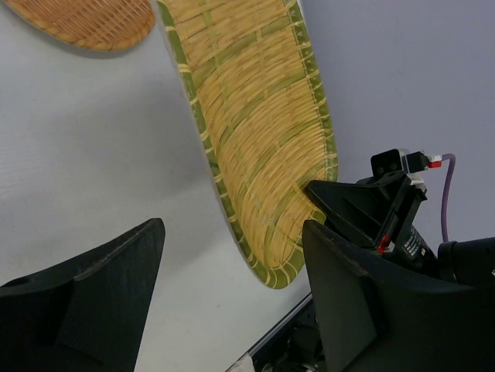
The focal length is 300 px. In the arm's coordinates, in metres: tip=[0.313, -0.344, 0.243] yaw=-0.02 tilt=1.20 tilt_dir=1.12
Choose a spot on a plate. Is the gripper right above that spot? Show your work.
Plate: pixel (255, 132)
Spot straight below the gripper: (78, 225)
Gap right in the picture ≈ 0.057 m
Gap up in the picture ≈ 0.069 m
Picture right, in the arm's axes = (cos(yaw), sin(yaw)) = (cos(-0.02), sin(-0.02)) = (1.000, -0.020)
Picture up, in the arm's axes = (-sin(yaw), cos(yaw)) = (0.020, 1.000)
Move = gap right * picture right + gap up * picture up = 0.057 * (1.000, -0.020) + 0.069 * (0.020, 1.000) = (0.058, 0.068) m
Target = tip + move = (0.313, -0.344) + (0.058, 0.068) = (0.371, -0.276) m
Length of the move = sqrt(0.058^2 + 0.068^2) = 0.089 m
Lined up (within 0.02 m)? 0.089 >= 0.02, so no
